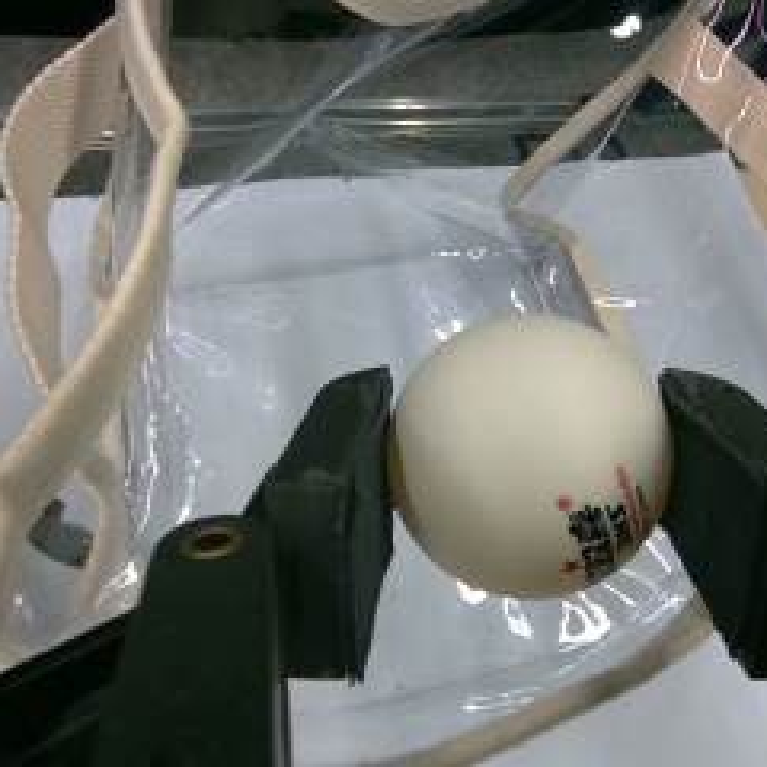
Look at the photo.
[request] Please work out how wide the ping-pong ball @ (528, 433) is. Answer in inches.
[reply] About 1.4 inches across.
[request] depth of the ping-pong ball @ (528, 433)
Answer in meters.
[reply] About 0.082 meters.
